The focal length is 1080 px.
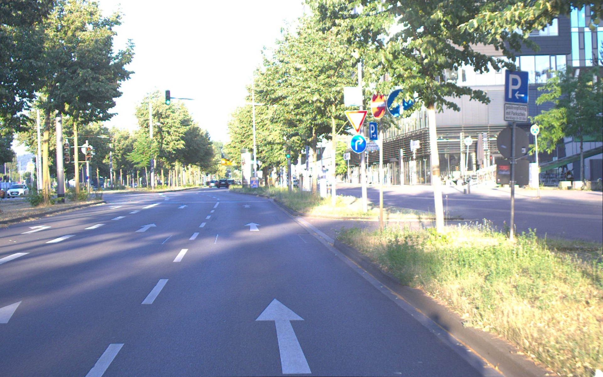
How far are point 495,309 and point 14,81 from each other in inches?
1144

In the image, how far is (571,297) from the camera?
428 inches

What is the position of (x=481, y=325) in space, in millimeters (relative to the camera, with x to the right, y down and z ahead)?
(1615, 1236, 9530)

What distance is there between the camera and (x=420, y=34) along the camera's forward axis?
18.4 meters

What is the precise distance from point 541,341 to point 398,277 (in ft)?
20.0

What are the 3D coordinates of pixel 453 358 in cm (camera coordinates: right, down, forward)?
(126, 142, 885)

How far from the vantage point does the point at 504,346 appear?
28.0ft

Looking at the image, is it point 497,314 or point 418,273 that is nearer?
point 497,314

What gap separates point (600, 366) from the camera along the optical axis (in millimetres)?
7205

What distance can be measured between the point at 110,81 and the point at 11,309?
119 feet

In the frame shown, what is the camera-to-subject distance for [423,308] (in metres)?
11.9

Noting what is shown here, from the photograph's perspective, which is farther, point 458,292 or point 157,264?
point 157,264

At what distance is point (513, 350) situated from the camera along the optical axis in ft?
27.5

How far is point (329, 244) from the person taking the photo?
22900mm

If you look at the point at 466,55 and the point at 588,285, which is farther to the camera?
the point at 466,55

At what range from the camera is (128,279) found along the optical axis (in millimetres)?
15643

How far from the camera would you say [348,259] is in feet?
62.1

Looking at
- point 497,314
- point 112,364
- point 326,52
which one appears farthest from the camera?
point 326,52

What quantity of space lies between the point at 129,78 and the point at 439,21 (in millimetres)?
33166

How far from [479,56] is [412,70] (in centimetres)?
153

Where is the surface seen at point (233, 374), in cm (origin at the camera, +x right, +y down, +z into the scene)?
(-50, 144, 823)

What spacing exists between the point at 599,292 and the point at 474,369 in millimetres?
3478

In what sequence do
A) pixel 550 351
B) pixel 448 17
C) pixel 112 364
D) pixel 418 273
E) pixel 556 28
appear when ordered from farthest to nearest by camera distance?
pixel 448 17 → pixel 418 273 → pixel 556 28 → pixel 112 364 → pixel 550 351
